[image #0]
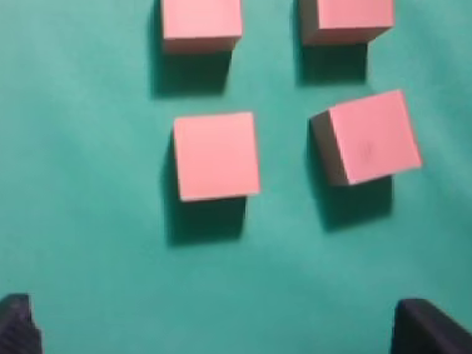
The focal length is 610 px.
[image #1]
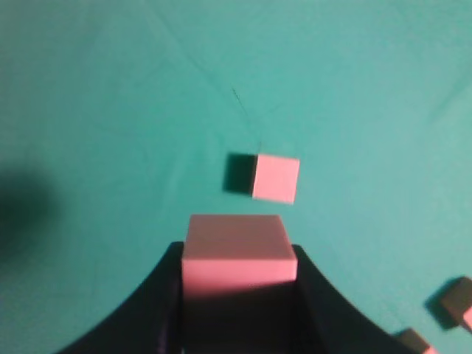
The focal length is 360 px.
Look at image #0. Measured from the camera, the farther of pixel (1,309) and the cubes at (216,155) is the cubes at (216,155).
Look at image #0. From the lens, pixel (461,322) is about 10.5 in away.
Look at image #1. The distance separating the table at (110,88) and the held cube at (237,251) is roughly 8.9 in.
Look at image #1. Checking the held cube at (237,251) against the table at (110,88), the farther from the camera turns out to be the table.
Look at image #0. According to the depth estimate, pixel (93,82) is 9.9 in from the camera.
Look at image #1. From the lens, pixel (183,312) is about 3.9 in away.
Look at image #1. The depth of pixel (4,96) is 10.9 in.
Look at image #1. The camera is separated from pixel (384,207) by 11.7 in.
